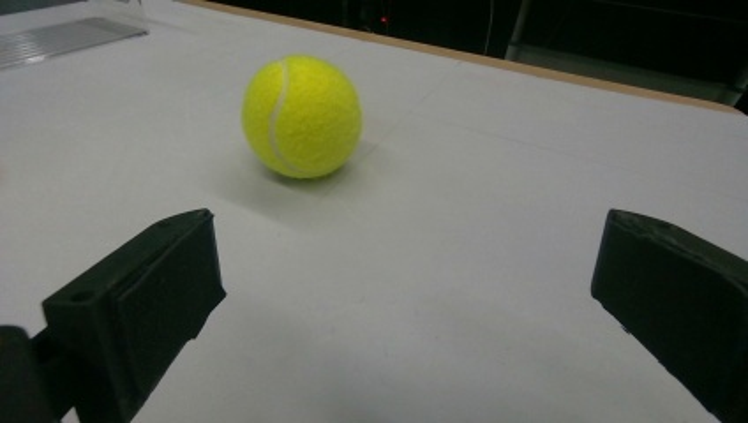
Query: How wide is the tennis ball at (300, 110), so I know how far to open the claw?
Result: 6.1 cm
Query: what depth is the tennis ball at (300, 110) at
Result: 18.5 cm
